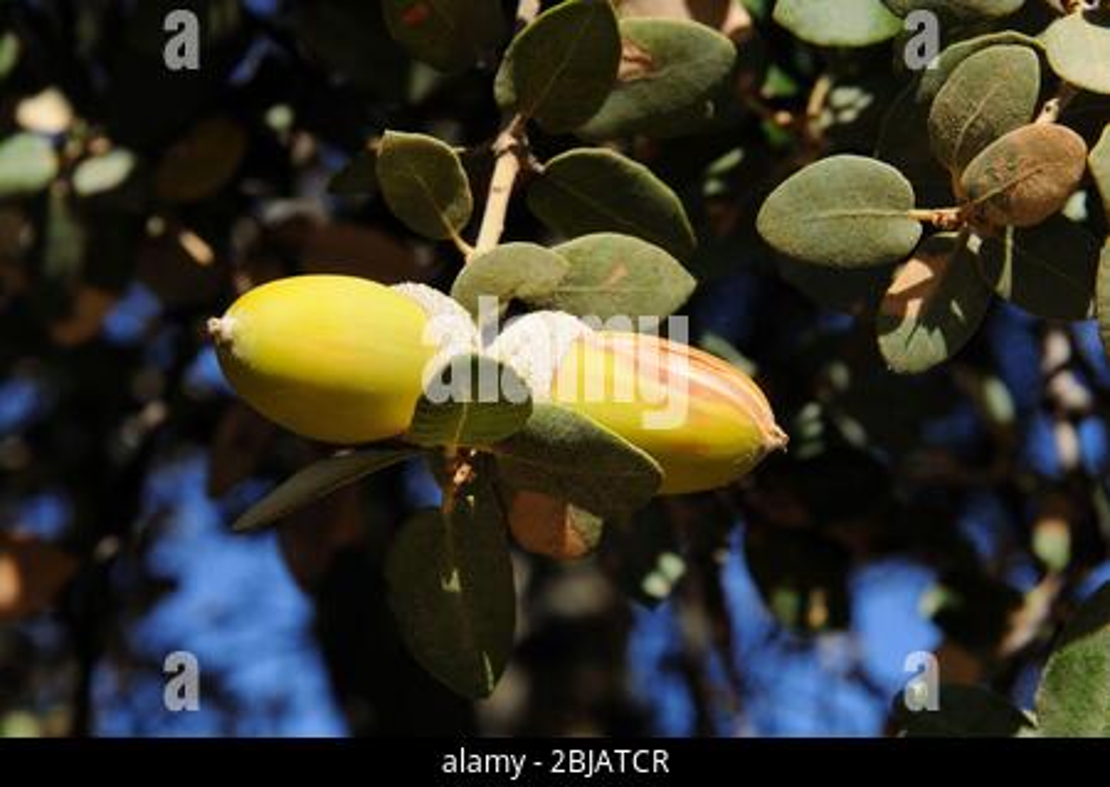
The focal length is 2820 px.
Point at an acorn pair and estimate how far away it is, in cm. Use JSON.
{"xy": [566, 366], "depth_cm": 30.8}
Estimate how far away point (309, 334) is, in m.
0.300
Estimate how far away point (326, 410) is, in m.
0.302
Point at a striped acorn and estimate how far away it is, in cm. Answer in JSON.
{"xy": [649, 395], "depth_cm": 30.7}
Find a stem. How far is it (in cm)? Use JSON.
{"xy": [501, 183], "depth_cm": 33.4}
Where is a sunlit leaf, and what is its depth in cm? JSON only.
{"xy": [842, 213], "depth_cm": 32.4}
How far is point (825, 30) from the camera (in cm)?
35.2
